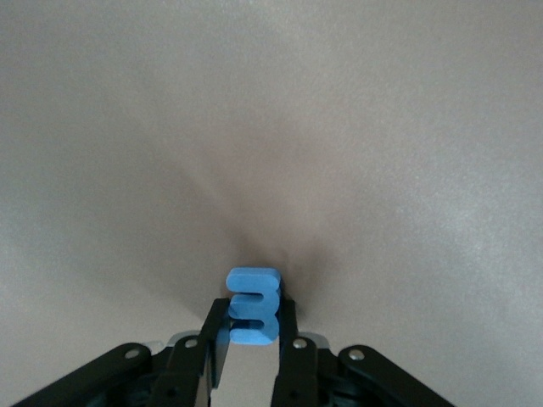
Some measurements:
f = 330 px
Camera-wise, the spot at pixel [141, 148] or the spot at pixel [86, 318], which is closer?
=> the spot at pixel [141, 148]
How far from the camera would you say the spot at pixel [396, 21] is? A rough figure will do. Don't use digits.
=> twelve centimetres
Camera distance of the spot at pixel [254, 332]? A rough figure will do. Don't use digits.
=> fifteen centimetres
The spot at pixel [344, 20] — depth? A rough figure will do. Don't use digits.
=> thirteen centimetres
Judging from the image, how far is the small blue foam letter at [254, 305] from the spot at pixel [490, 150]? A rough figure will do. Don't use digits.
=> twelve centimetres
is the small blue foam letter at [254, 305] further away than 20 centimetres from cam
=> no
What distance separates the spot at pixel [490, 150] from the camera? A rough figure will do. Don't use digits.
=> thirteen centimetres
